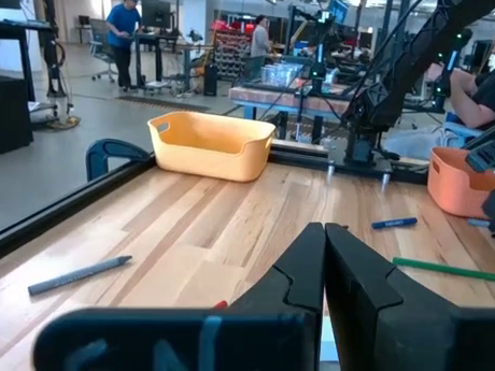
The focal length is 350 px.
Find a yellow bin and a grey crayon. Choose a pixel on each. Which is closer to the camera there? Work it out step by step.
Yellow bin: pixel (198, 152), depth ≈ 57.2 cm
Grey crayon: pixel (114, 262), depth ≈ 34.6 cm
Comparison: 34.6 < 57.2
Closer: grey crayon
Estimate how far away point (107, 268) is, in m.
0.340
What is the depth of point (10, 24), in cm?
319.1
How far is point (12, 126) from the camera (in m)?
2.901
